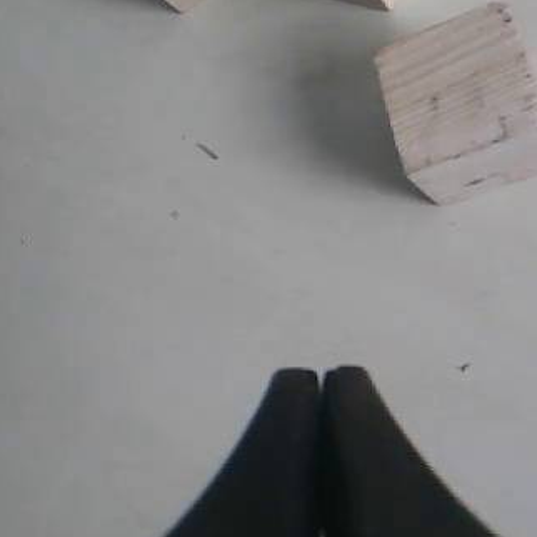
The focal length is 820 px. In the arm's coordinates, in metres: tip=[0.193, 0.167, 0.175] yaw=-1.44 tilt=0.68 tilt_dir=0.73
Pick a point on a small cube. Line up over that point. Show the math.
Small cube: at (471, 125)
Spot straight below the gripper: (530, 393)
Gap right in the image ≈ -0.009 m
Gap up in the image ≈ 0.090 m
Image right, in the arm's axes = (cos(yaw), sin(yaw)) = (cos(-1.44), sin(-1.44)) = (0.130, -0.991)
Image up, in the arm's axes = (-sin(yaw), cos(yaw)) = (0.991, 0.130)
Move = gap right * image right + gap up * image up = -0.009 * (0.130, -0.991) + 0.090 * (0.991, 0.130) = (0.088, 0.021) m
Goal = tip + move = (0.193, 0.167) + (0.088, 0.021) = (0.281, 0.188) m
Distance to move = sqrt(0.088^2 + 0.021^2) = 0.090 m
Lined up before moving (within 0.02 m)? 0.090 >= 0.02, so no
